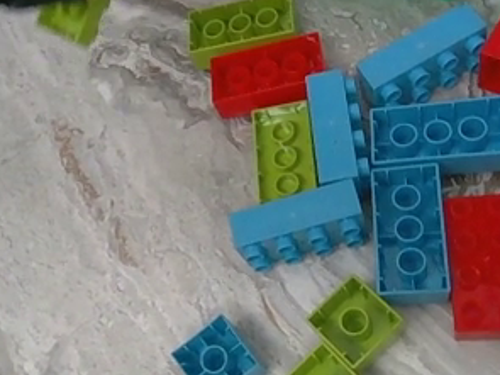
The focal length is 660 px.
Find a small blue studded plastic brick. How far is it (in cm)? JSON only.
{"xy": [427, 60], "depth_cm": 33.0}
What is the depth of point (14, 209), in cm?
41.8
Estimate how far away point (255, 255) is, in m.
0.323
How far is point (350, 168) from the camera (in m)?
0.320
